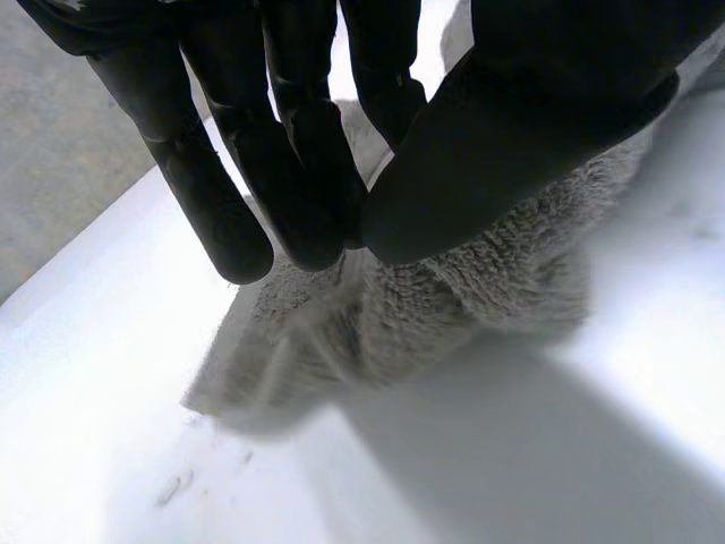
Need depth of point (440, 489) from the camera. 168 millimeters.
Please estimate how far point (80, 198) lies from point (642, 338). 741 millimeters.
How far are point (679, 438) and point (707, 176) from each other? 114 millimeters.
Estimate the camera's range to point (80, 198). 664 millimeters.
